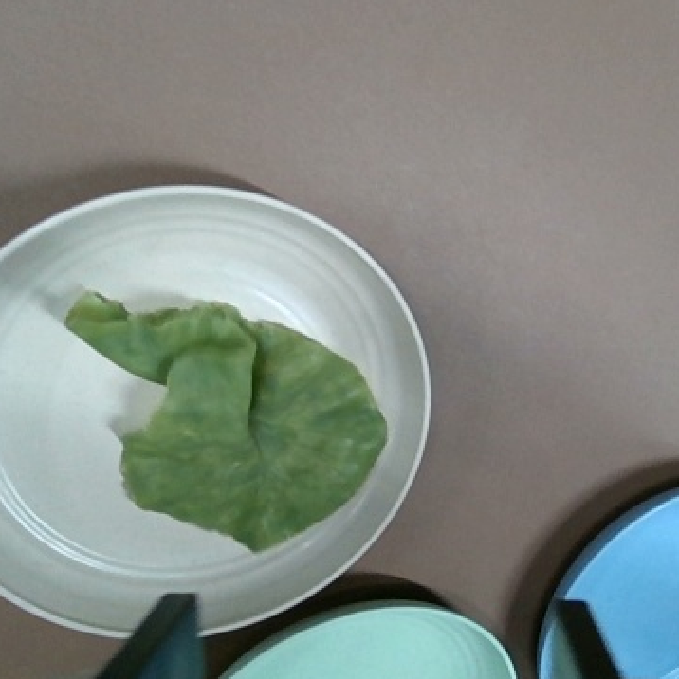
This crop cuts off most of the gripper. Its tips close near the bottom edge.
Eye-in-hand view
- If you want to line up with the beige plate at pixel column 0, row 363, is it a left or a right move?
- left
- how far till the fingertips are even with the beige plate at pixel column 0, row 363
- 4.3 in
